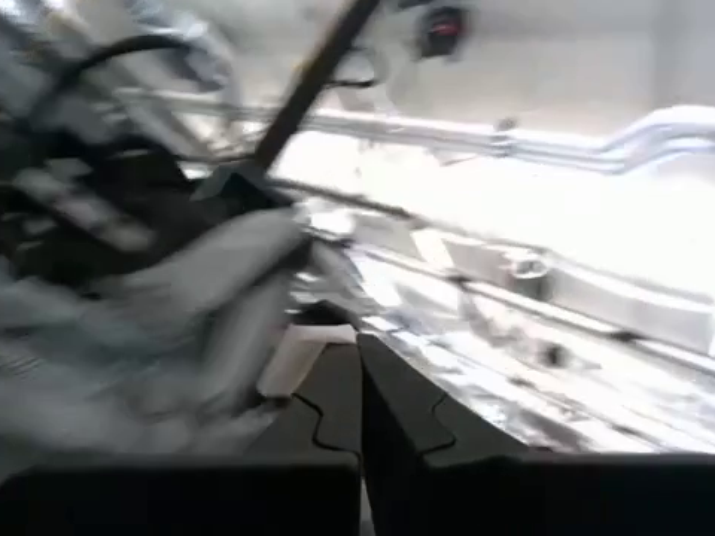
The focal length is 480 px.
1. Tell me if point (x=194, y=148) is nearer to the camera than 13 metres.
Yep.
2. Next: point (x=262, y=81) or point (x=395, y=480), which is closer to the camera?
Point (x=395, y=480).
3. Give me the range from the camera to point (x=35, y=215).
0.19 metres.
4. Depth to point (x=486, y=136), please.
3.12 metres.
